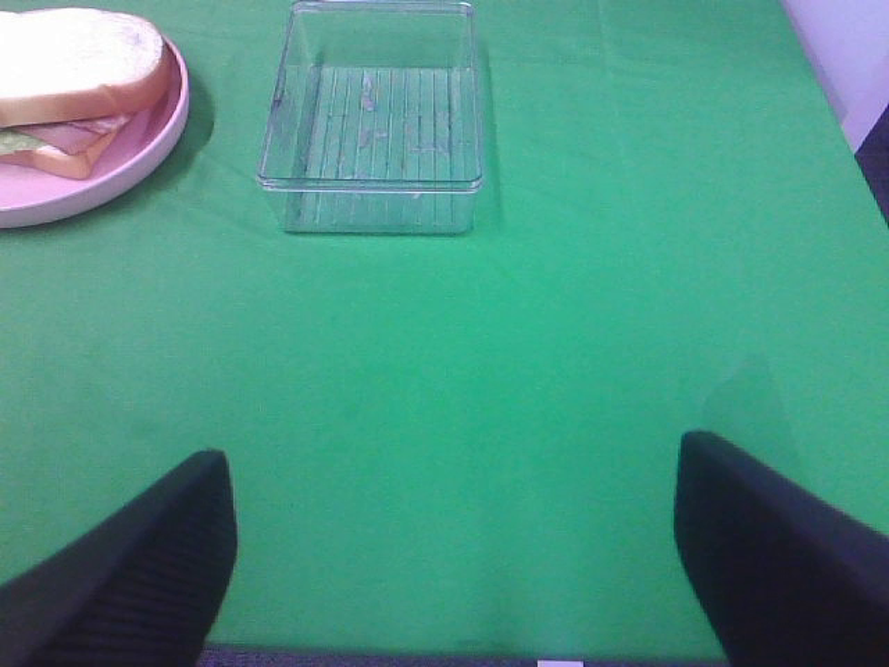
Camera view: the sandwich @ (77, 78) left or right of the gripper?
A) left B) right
A)
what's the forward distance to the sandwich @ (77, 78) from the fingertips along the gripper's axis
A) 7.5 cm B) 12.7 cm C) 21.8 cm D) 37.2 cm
D)
